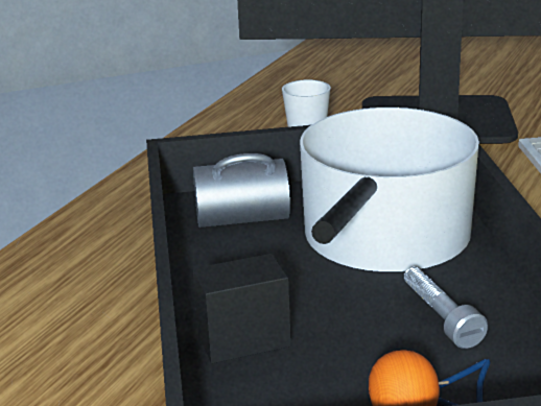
Query: As seen in the photo, which lies farther from the camera: the bolt at (456, 318) or the mug at (241, 190)? Format: JSON
Result: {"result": "mug"}
Query: Could you estimate how far the point at (312, 217) is from the camera? (Unit: metres) Format: JSON
Result: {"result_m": 1.132}
Query: distance camera the point at (210, 204)
(Unit: metres) Format: JSON
Result: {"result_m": 1.168}
Query: Camera-to-point at (99, 380) range? (Unit: metres) Format: JSON
Result: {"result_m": 0.949}
Query: Now find how far the bolt at (456, 318) is from the mug at (241, 190). (Unit: metres) Format: JSON
Result: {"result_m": 0.327}
Query: What is the true 3D distance from the point at (210, 204) to the point at (134, 181)? (Unit: metres) Format: JSON
Result: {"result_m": 0.208}
Query: What's the camera's distance to the point at (331, 100)? (Unit: metres) Format: JSON
Result: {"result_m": 1.578}
Query: The point at (390, 25) is how far from the camera? (Unit: metres) Format: JSON
Result: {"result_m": 1.420}
